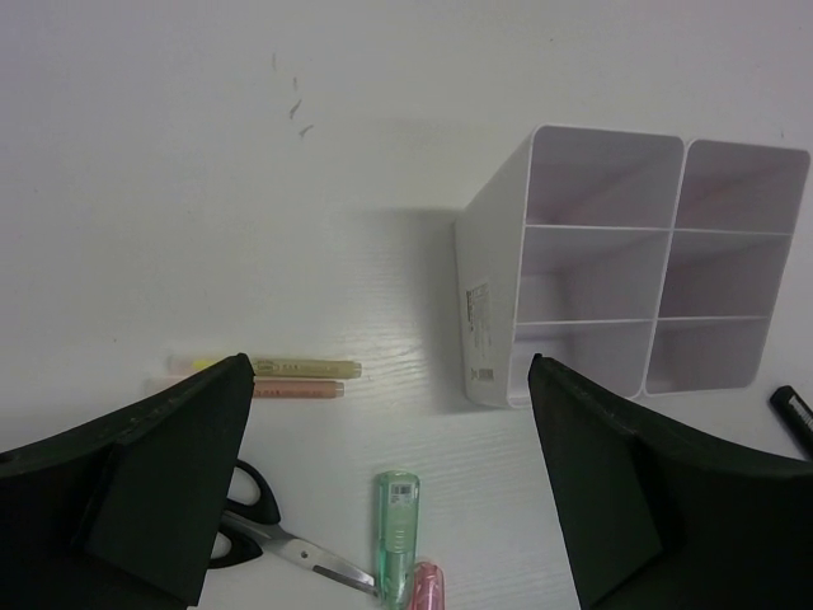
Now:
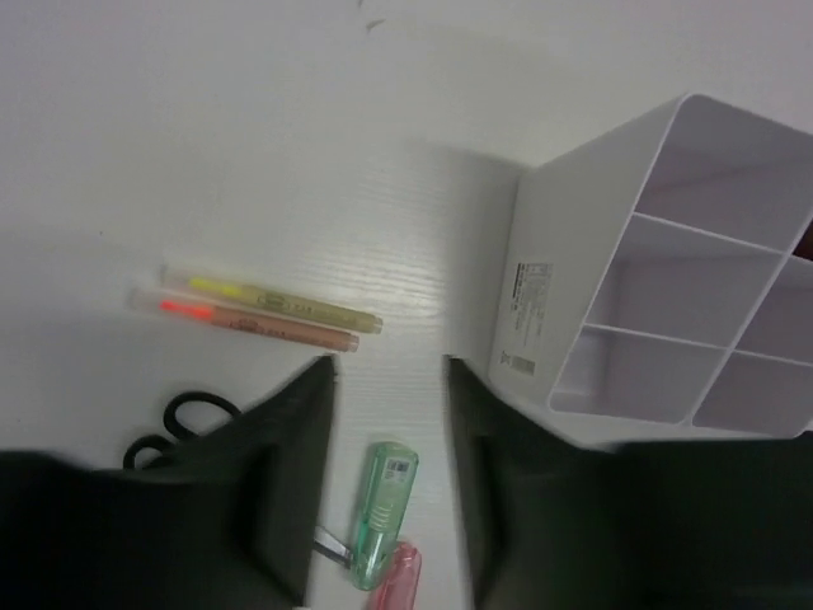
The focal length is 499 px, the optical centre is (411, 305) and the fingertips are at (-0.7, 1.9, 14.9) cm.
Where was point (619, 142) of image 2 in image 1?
[505, 174]
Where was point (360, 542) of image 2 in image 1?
[381, 567]
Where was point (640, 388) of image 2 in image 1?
[602, 373]
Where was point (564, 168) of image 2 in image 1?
[478, 204]
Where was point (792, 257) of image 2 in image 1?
[677, 230]
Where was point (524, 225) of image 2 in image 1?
[463, 259]
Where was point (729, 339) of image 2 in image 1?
[653, 311]
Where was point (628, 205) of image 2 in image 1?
[520, 219]
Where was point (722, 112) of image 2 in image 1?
[570, 133]
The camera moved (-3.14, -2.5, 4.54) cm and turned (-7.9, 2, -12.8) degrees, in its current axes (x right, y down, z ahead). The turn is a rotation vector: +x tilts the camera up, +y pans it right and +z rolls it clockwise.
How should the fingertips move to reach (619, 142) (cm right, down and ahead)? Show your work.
In image 1: (505, 174)
Lens distortion: small
Corrected for the turn = (505, 174) rotated by (7.9, -2, 12.8) degrees = (526, 123)
Parallax in x = 526 - 619 = -93 px
Pixels from centre = 526 - 411 = 115 px
Depth = (focal length * move right - pixels from centre * move ahead) / parallax = (499 * (-3.14) - 115 * 4.54) / (-93) = (-1566.86 - 522.1) / (-93) = -2088.96 / (-93) = 22.5 cm
Right of the camera = (x - centre x) * depth / focal length = (619 - 411) * 22.5 / 499 = 9.4 cm
Down from the camera = (y - centre y) * depth / focal length = (142 - 305) * 22.5 / 499 = -7.3 cm
Offset = (right, down, depth) - fingertips = (9.4, -7.3, 22.5) - (-0.7, 1.9, 14.9) = (10.1, -9.2, 7.6) cm
Would closing now pinch that exact spot? no
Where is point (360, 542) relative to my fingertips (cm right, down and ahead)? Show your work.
In image 1: (381, 567)
Lens distortion: small
Corrected for the turn = (381, 567) rotated by (7.9, -2, 12.8) degrees = (319, 472)
Parallax in y = 472 - 542 = -70 px
Pixels from centre = 472 - 305 = 167 px
Depth = (focal length * move down - pixels from centre * move ahead) / parallax = (499 * (-2.5) - 167 * 4.54) / (-70) = (-1247.5 - 758.18) / (-70) = -2005.68 / (-70) = 28.7 cm
Right of the camera = (x - centre x) * depth / focal length = (360 - 411) * 28.7 / 499 = -2.9 cm
Down from the camera = (y - centre y) * depth / focal length = (542 - 305) * 28.7 / 499 = 13.6 cm
Offset = (right, down, depth) - fingertips = (-2.9, 13.6, 28.7) - (-0.7, 1.9, 14.9) = (-2.2, 11.7, 13.8) cm
Would closing now pinch that exact spot? no
